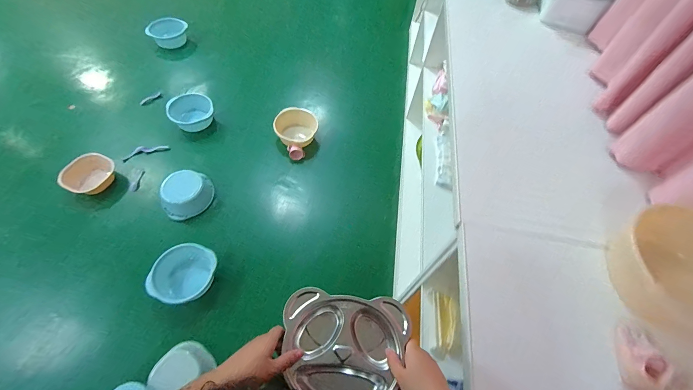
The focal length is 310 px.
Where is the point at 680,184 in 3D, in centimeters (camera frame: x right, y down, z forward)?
(80.2, -2.6, 74.2)

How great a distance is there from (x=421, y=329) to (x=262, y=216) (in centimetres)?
120.1

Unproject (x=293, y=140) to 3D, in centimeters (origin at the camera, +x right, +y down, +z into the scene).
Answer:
(-36.1, -37.1, 211.2)

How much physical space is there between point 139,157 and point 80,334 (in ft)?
3.543

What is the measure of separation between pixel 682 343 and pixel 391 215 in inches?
53.11

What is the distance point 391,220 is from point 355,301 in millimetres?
1371

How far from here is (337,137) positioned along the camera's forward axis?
224.6 centimetres

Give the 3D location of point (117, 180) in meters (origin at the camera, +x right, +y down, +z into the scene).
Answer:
(-1.412, -0.087, 1.909)

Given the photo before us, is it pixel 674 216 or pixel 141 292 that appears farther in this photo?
pixel 141 292

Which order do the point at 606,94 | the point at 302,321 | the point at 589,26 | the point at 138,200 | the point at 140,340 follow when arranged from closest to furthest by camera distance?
the point at 302,321 → the point at 606,94 → the point at 589,26 → the point at 140,340 → the point at 138,200

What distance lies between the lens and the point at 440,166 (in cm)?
136.8

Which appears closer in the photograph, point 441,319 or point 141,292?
point 441,319

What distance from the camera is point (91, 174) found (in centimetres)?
185.7

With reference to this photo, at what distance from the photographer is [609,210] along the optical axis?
2.775 ft

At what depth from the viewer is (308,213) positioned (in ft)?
6.292

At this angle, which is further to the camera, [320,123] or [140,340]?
[320,123]

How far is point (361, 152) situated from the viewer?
7.283ft

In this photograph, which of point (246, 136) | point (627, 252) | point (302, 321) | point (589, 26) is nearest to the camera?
point (302, 321)

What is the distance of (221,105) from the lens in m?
2.298

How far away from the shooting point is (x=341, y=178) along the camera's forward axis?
2106 mm

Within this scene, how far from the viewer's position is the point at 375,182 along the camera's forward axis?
2108mm

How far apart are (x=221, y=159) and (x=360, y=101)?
118.5 cm

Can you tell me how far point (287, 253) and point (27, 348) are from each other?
120.8 centimetres
